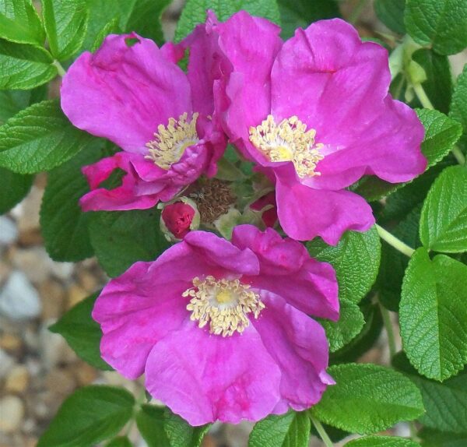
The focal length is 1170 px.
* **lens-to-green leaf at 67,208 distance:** 449 millimeters
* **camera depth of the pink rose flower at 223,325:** 389 millimeters
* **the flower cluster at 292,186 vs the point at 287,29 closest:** the flower cluster at 292,186
